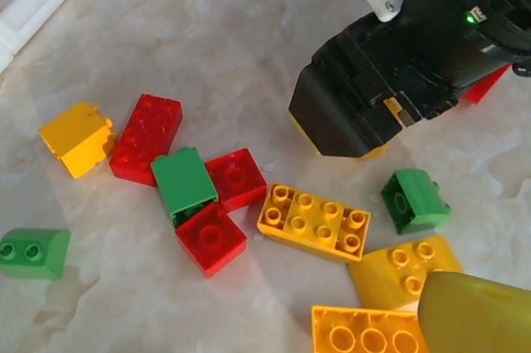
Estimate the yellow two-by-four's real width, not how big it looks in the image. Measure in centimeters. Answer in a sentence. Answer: A gripper closing on the yellow two-by-four needs an opening of about 3.4 cm.
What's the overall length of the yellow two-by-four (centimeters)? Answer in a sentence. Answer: From one end to the other, the yellow two-by-four is roughly 6.4 cm.
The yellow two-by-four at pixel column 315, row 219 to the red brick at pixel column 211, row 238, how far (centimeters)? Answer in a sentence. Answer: The Euclidean distance from the yellow two-by-four to the red brick measures 6.5 cm.
